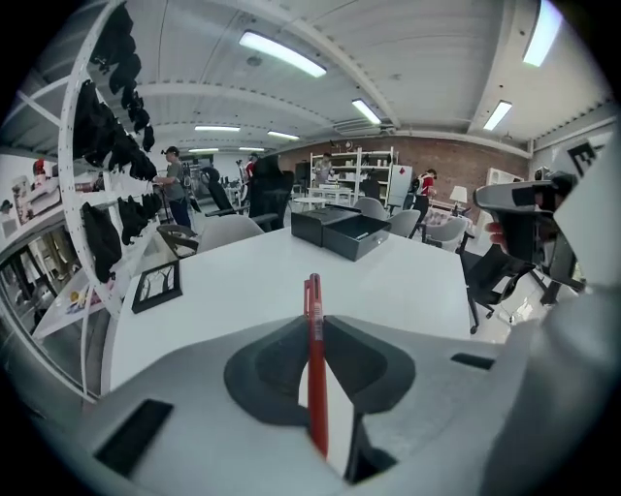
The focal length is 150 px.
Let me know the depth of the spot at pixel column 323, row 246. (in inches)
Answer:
Roughly 16.4 inches.
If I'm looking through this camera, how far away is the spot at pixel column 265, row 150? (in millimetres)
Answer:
Roughly 5038 millimetres.
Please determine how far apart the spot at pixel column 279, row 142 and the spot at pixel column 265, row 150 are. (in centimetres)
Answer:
Roughly 65.0 centimetres.
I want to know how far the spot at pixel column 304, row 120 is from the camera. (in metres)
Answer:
Roughly 3.454 metres.
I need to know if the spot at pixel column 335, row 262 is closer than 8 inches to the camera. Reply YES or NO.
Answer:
NO.
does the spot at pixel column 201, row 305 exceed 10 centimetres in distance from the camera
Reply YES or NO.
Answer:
YES.
